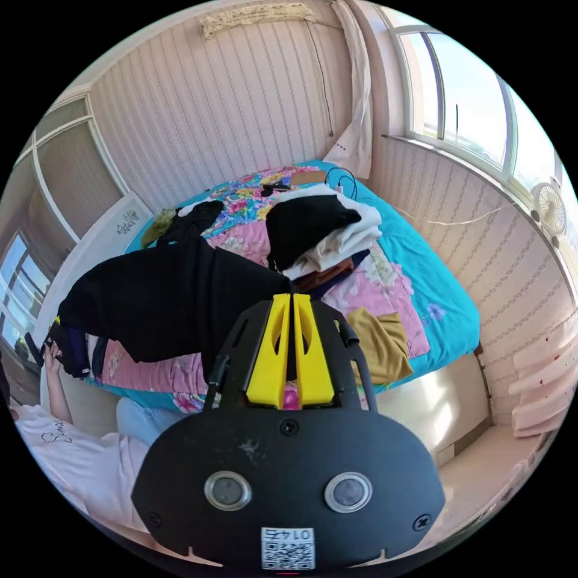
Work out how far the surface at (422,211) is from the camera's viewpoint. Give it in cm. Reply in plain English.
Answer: Seen from the camera, the surface at (422,211) lies at a depth of 109.1 centimeters.
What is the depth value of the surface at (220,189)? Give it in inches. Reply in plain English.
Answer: The camera is separated from the surface at (220,189) by 59.6 inches.
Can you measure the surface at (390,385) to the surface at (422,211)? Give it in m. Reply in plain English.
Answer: The distance from the surface at (390,385) to the surface at (422,211) is 1.460 meters.
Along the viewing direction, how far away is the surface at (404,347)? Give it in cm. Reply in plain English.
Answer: From the viewpoint of this photo, the surface at (404,347) is 42.0 centimeters away.
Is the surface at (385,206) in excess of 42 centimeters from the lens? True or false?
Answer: true
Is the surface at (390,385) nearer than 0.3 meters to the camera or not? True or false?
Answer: false
